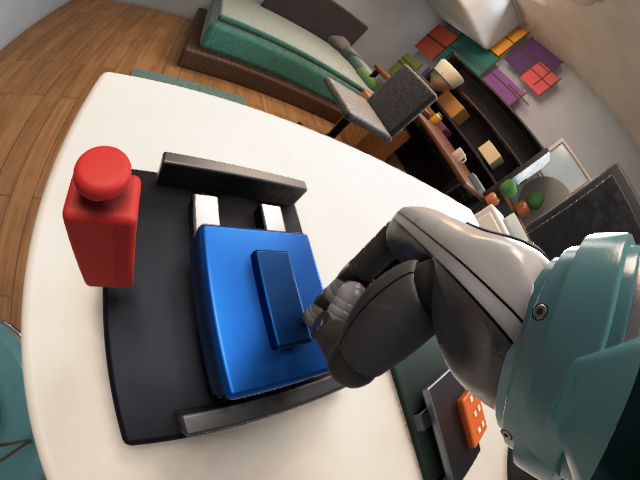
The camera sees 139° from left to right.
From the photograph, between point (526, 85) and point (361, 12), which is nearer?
point (526, 85)

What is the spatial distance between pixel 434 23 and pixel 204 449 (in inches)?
184.66

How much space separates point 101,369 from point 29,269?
10.7cm

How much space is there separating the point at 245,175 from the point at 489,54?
3803 mm

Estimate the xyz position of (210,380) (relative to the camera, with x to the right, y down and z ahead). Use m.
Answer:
(-0.072, 0.093, 0.146)

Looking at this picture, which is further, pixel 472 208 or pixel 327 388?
pixel 472 208

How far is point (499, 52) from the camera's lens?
2.17m

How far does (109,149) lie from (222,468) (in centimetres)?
23.5

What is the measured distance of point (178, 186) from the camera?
0.23m

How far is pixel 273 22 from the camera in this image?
188.5 cm

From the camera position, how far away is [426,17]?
2.66m

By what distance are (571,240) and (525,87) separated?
291.2 centimetres

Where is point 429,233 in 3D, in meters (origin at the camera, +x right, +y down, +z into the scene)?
(0.041, -0.002, 0.092)

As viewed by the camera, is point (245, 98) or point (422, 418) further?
point (245, 98)

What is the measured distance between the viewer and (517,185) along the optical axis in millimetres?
2204

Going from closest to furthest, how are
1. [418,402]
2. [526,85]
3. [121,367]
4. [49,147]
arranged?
[121,367]
[418,402]
[49,147]
[526,85]

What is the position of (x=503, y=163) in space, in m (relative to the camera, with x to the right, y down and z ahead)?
(1.893, -0.789, 2.177)

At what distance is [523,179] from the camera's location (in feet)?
6.53

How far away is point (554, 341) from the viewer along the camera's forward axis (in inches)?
1.22

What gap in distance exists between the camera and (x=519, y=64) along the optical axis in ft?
6.57

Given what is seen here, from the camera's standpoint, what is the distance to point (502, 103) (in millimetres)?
1968

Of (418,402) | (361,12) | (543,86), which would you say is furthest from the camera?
(361,12)

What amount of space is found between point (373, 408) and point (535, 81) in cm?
352.8
